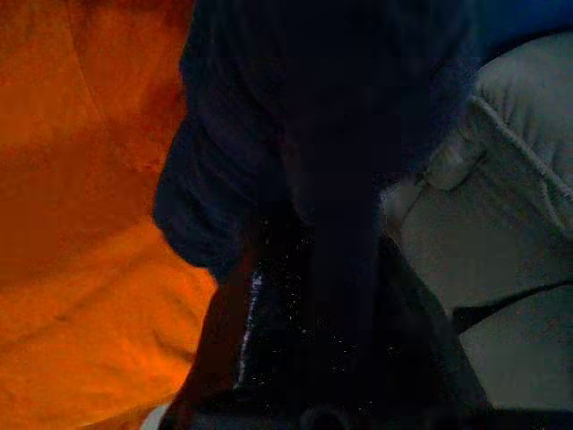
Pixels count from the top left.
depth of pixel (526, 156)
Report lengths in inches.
12.6in.
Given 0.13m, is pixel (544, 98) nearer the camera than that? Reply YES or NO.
NO.
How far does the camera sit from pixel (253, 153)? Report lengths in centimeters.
8.2cm.
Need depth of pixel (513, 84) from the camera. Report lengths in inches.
12.8in.
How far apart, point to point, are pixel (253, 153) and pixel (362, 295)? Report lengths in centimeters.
4.0cm.
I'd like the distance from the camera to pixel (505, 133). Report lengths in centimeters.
34.1cm.
